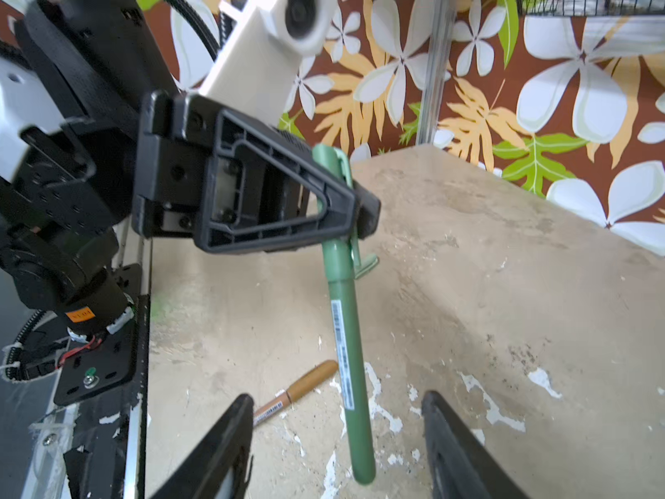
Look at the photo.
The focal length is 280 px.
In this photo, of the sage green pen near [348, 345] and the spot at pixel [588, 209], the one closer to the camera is the sage green pen near [348, 345].
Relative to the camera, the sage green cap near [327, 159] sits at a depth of 12 centimeters.
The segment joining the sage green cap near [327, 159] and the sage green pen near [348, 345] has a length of 8 centimeters.
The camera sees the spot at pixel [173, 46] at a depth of 49 centimeters.
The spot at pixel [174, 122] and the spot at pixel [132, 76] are 8 centimeters apart.
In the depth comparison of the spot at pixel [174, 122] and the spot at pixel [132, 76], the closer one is the spot at pixel [174, 122].
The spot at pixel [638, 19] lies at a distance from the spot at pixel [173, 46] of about 72 centimeters.
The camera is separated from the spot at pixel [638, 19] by 40 centimeters.
